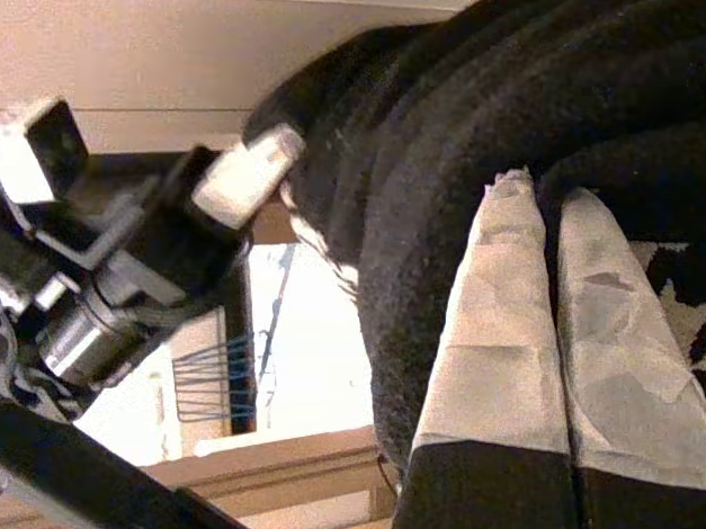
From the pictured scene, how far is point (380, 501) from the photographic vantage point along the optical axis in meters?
1.674

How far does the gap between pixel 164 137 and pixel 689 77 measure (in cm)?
49.2

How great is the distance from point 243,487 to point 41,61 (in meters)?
1.205

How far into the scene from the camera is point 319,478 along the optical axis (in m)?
1.638

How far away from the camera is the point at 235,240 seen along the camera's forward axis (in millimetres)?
403

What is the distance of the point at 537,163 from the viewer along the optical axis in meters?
0.143

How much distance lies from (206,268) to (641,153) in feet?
0.961

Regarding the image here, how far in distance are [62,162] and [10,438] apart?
0.839 feet

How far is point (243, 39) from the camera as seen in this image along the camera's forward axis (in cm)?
57.3

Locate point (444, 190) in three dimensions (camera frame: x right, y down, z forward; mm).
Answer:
(20, -16, 152)

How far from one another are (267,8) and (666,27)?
0.475m

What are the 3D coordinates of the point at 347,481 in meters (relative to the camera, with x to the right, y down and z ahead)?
(-0.005, 0.485, 1.657)

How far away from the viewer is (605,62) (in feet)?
0.463

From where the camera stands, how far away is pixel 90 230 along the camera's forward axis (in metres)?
0.419

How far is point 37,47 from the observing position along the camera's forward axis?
1.749 ft

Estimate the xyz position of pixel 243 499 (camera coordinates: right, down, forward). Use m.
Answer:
(-0.217, 0.486, 1.568)

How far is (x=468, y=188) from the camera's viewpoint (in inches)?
5.83
